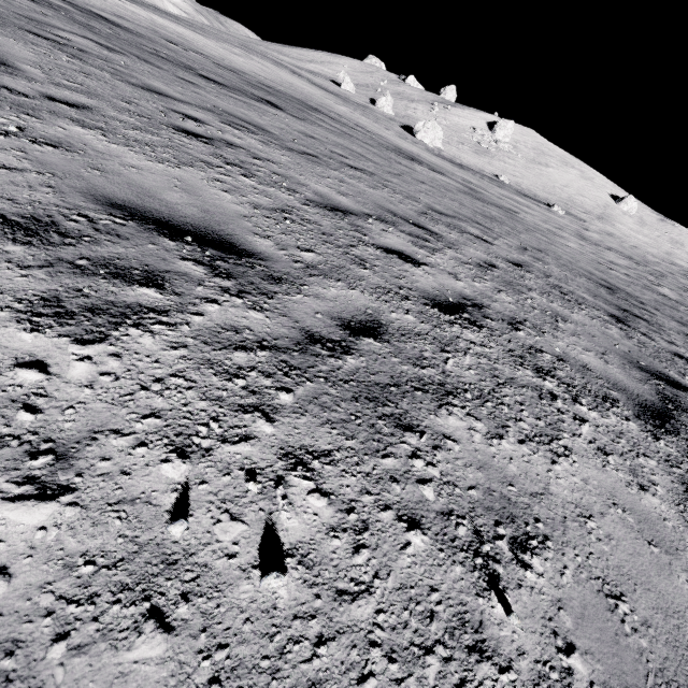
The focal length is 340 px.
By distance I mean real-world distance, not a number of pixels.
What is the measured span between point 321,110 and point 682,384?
1828cm

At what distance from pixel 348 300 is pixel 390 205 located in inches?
162

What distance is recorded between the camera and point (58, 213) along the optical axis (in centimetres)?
204

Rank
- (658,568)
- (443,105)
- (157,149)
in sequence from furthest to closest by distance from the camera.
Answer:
(443,105) → (157,149) → (658,568)

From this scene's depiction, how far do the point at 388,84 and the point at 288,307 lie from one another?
3361 inches

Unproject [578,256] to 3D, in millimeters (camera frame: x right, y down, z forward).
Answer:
(9538, -3558, 13969)

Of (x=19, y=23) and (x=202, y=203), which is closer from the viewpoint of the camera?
(x=202, y=203)

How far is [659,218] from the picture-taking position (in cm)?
6600

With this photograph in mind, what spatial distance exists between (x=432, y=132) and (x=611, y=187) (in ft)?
166

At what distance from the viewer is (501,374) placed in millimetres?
2641

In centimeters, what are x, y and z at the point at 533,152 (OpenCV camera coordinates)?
(3240, -3277, 5875)

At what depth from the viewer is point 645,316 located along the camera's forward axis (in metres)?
8.21

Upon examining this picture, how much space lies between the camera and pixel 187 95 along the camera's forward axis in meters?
6.68

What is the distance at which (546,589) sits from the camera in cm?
133

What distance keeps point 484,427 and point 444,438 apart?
14.3 inches

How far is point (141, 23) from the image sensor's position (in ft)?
49.7

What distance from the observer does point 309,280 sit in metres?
2.63

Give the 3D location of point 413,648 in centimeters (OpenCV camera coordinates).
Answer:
(21, 90, 102)

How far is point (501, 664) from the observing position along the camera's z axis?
107cm

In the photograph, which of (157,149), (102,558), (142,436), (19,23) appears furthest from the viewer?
(19,23)

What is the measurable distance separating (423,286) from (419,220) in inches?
120

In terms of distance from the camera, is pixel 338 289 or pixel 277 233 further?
pixel 277 233

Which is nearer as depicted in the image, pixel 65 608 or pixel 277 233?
pixel 65 608
